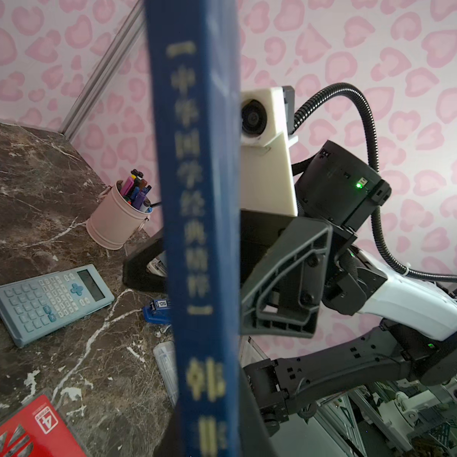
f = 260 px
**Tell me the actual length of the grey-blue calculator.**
Roughly 15.7 cm.

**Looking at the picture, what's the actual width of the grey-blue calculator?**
Roughly 8.1 cm.

